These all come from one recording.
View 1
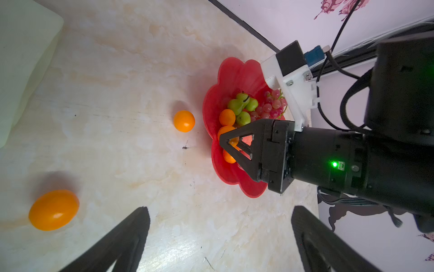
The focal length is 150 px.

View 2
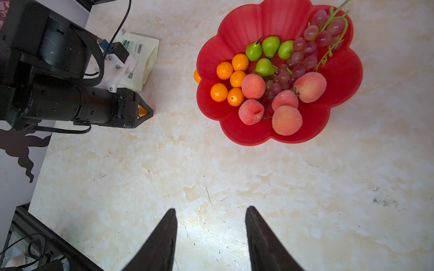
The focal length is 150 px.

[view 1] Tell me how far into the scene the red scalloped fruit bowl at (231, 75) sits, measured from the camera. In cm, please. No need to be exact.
29 cm, roughly.
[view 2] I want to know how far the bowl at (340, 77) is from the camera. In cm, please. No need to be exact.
22 cm, roughly.
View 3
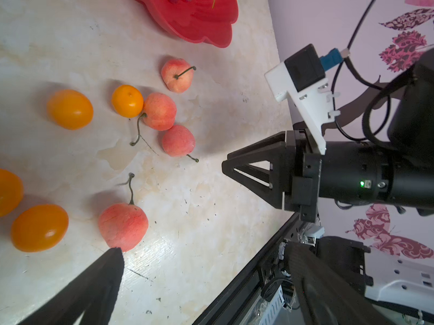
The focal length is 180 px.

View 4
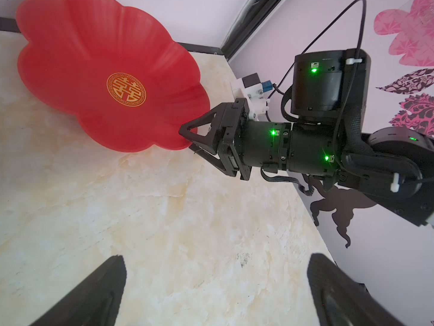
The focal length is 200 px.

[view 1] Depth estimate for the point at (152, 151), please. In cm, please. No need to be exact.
The point at (152, 151) sits about 22 cm away.
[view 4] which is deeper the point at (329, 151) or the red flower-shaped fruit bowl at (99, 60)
The red flower-shaped fruit bowl at (99, 60) is farther.
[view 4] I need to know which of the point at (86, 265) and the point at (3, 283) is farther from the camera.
The farther one is the point at (86, 265).
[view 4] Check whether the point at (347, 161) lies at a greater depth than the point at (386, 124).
no
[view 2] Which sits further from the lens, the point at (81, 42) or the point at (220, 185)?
That would be the point at (220, 185).
